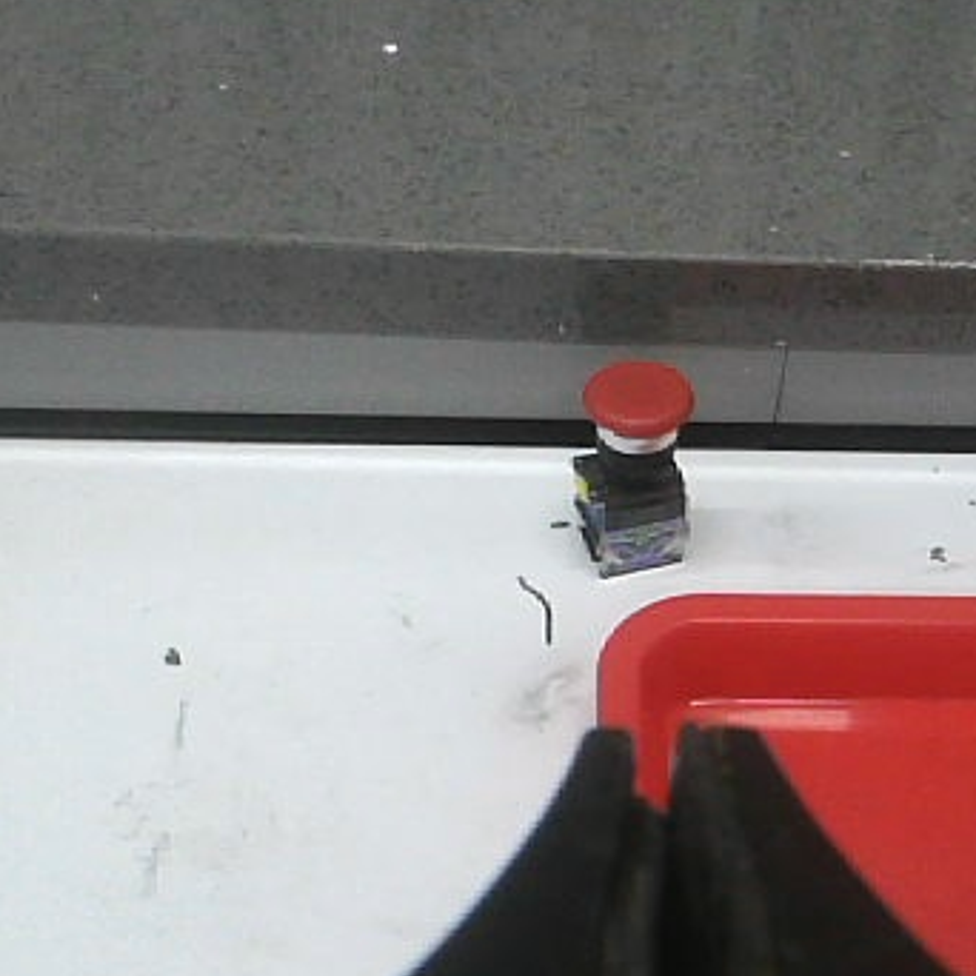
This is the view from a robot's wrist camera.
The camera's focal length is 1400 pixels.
Identify the direction, left or right, in which the red button must move to be horizontally centred in the picture.
1. left
2. right
1. left
Is the red button narrow enough to fit between fingers with a 3 inches opening?
1. Yes
2. No
1. Yes
